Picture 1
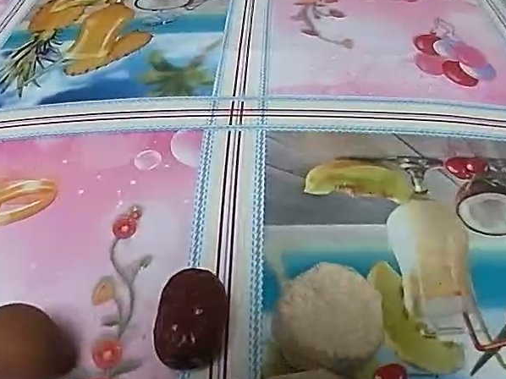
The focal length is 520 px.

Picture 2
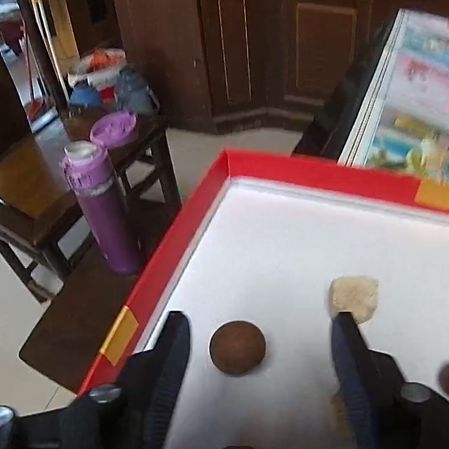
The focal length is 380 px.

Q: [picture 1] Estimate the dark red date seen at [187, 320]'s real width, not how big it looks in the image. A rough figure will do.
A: 0.02 m.
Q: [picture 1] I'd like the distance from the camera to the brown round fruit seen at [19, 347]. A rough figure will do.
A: 0.11 m.
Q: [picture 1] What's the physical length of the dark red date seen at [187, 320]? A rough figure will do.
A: 0.03 m.
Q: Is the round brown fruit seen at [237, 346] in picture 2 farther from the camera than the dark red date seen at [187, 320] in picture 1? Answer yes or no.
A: Yes.
